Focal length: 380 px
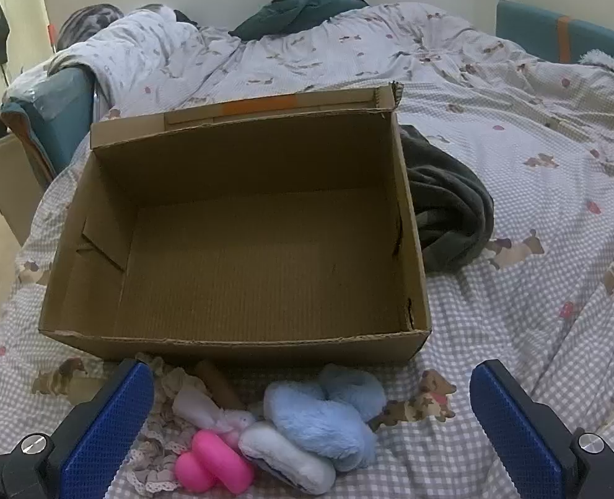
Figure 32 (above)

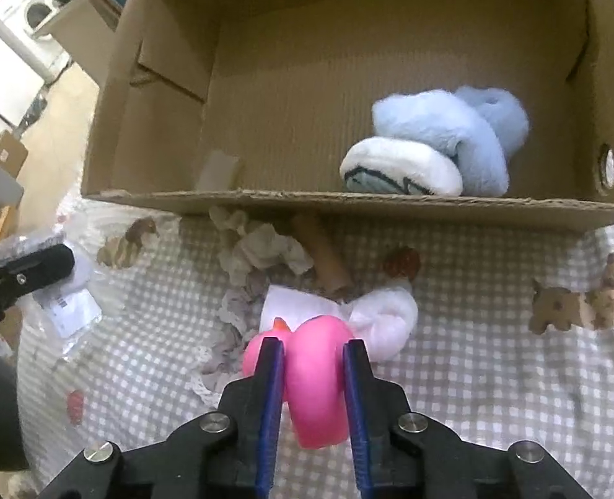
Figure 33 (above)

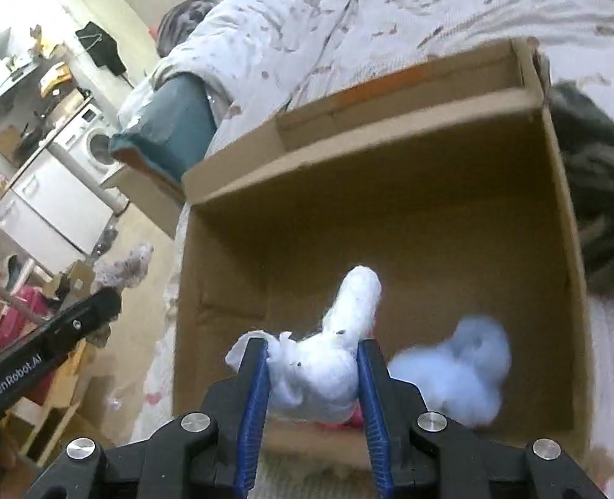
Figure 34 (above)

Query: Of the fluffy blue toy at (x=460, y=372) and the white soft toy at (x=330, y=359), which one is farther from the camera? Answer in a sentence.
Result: It would be the fluffy blue toy.
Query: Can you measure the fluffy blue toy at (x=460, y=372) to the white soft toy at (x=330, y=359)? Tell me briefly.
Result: approx 123 mm
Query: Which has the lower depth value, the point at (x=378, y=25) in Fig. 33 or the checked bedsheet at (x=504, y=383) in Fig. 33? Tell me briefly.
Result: Should be the checked bedsheet at (x=504, y=383) in Fig. 33.
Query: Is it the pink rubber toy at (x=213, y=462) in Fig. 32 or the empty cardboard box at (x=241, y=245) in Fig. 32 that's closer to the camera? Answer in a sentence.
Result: It's the pink rubber toy.
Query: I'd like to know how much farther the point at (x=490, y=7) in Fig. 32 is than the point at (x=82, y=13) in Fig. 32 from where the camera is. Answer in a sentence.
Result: I'd say 479 mm.
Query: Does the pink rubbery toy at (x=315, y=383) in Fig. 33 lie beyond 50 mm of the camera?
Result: yes
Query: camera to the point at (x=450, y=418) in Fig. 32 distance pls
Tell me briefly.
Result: Depth: 231 mm.
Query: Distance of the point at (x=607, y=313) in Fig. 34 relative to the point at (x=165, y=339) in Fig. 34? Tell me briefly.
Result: Roughly 511 mm.
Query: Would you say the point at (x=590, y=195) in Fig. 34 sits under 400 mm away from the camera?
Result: yes
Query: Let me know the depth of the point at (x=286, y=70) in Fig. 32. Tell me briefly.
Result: Somewhere near 1030 mm.
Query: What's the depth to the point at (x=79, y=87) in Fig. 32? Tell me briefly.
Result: 653 mm, roughly.
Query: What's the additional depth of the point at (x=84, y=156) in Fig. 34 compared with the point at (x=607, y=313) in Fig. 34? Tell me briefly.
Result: Estimated 2321 mm.
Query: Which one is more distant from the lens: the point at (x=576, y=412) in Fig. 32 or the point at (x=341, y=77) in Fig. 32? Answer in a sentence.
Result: The more distant is the point at (x=341, y=77) in Fig. 32.
